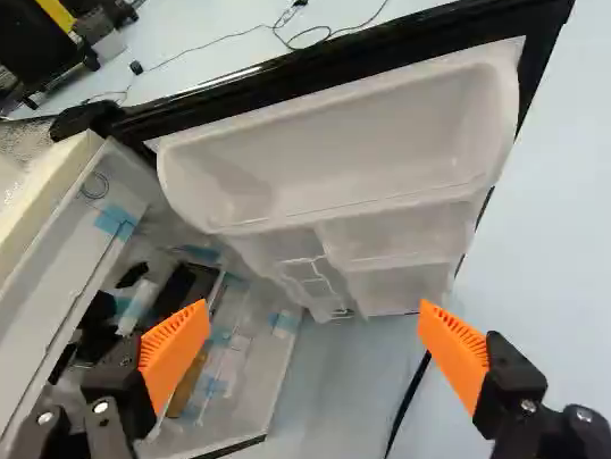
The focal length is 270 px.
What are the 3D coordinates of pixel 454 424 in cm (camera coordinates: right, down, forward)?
(40.3, 52.5, 67.5)

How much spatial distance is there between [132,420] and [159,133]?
30.4 centimetres

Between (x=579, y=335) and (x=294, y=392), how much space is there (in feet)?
2.746

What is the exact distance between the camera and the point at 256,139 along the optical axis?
1.069 feet

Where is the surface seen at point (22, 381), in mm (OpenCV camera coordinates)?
(-364, 194, 335)

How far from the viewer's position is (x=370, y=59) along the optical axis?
24.9 cm

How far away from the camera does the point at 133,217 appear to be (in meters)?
0.473

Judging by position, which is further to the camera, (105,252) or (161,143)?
(105,252)

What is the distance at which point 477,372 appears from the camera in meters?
0.112

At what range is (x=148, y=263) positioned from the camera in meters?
0.744

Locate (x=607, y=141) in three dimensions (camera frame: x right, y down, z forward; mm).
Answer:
(1095, -321, 931)

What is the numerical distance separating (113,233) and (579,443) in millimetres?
543

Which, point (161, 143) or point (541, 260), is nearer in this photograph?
point (161, 143)

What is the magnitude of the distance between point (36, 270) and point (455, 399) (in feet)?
3.083

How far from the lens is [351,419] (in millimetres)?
740

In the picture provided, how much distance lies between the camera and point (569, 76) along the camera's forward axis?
112.2 centimetres

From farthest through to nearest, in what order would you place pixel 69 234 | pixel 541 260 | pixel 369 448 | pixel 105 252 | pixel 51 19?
pixel 51 19 > pixel 541 260 > pixel 369 448 > pixel 105 252 > pixel 69 234

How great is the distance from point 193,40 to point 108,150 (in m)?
2.881

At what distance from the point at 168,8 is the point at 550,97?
157.50 inches

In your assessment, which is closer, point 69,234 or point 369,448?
point 69,234

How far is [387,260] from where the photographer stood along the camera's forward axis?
499 millimetres

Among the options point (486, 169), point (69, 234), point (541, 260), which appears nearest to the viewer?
point (486, 169)

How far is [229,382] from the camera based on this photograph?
807 millimetres
